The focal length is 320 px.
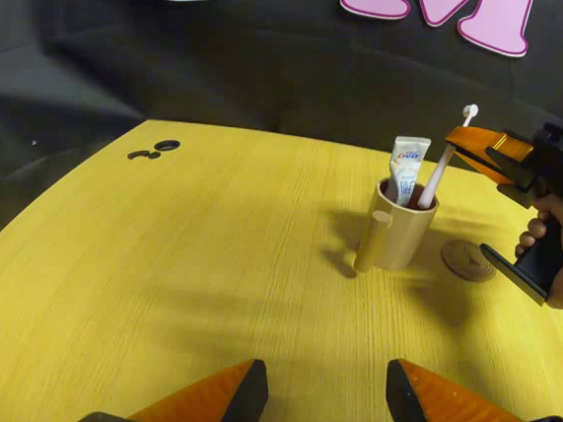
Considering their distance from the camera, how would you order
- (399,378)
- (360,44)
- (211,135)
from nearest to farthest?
(399,378), (360,44), (211,135)

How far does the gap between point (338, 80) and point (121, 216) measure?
1.513 ft

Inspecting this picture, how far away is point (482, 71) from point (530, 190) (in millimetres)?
382

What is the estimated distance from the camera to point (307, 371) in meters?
0.260

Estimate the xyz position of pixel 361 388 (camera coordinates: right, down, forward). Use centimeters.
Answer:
(6.8, 18.7, 24.2)

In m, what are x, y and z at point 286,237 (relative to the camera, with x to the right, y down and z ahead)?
(0.006, 0.039, 0.416)

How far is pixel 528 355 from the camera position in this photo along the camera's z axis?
0.821 ft

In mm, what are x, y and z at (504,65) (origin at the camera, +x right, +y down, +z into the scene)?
(397, -323, 422)

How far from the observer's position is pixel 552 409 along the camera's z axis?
176mm

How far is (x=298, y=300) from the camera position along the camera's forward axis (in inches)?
13.05

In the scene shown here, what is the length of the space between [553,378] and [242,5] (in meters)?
0.784

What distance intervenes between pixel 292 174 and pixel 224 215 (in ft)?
0.549

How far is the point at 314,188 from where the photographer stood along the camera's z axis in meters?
0.519

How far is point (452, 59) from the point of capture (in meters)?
0.452

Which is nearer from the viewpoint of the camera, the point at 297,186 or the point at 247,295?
the point at 247,295

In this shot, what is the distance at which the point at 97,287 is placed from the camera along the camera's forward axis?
0.323 meters

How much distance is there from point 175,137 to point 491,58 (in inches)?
26.13

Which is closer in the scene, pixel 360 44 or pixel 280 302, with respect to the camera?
pixel 280 302

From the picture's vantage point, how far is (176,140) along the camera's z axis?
2.093ft

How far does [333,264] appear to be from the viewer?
38.0cm

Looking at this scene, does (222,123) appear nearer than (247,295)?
No

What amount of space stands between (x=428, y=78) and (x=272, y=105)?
0.315m

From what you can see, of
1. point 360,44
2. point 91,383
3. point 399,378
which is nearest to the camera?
point 399,378
